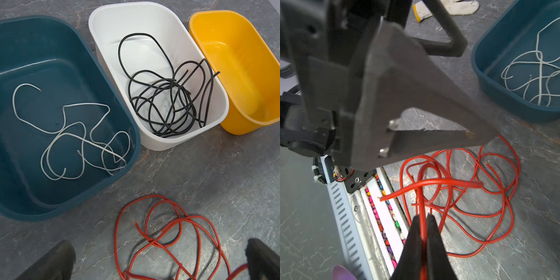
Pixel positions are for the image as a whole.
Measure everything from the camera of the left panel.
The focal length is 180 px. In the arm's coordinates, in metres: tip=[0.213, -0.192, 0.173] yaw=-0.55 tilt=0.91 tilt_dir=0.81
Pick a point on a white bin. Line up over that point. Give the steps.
White bin: at (120, 14)
Going straight down, the gripper lands at: (124, 241)
Offset right in the image ≈ -0.037 m
Offset up in the image ≈ 0.330 m
Image right, in the arm's axes = (cos(yaw), sin(yaw)) = (cos(-0.55), sin(-0.55)) = (0.853, -0.523)
Image up, in the arm's axes = (-sin(yaw), cos(yaw)) = (0.523, 0.853)
Move = offset right × image right + offset up × image up = -0.037 × (0.853, -0.523) + 0.330 × (0.523, 0.853) = (0.141, 0.301) m
Goal = tip + move = (0.213, -0.192) + (0.141, 0.301) = (0.354, 0.109) m
Length of the move = √(0.141² + 0.301²) = 0.332 m
Already lined up (within 0.02 m)? 0.332 ≥ 0.02, so no
